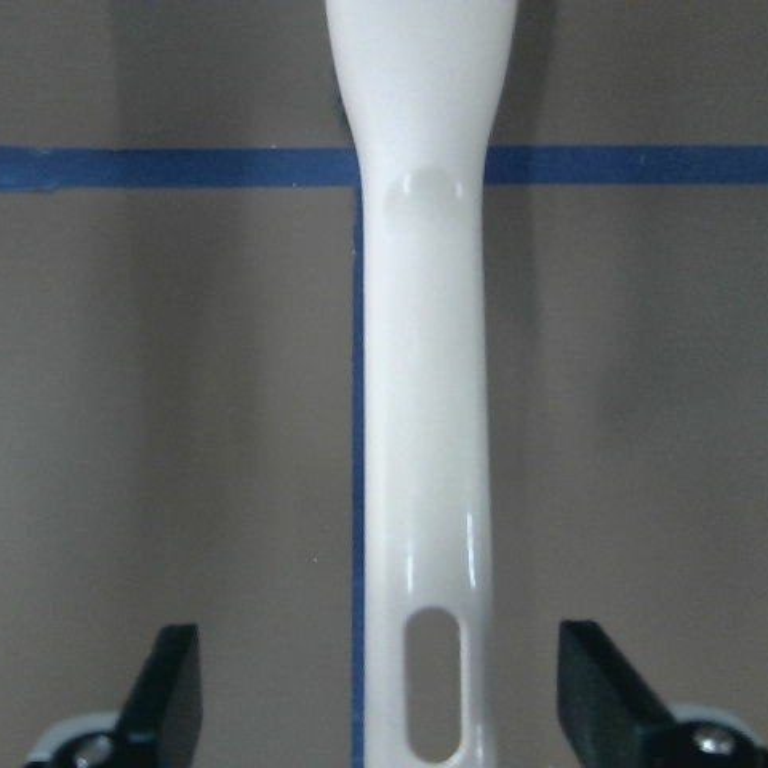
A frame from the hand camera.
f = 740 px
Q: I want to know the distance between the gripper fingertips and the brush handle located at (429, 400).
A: I'd put it at 5.6 cm.
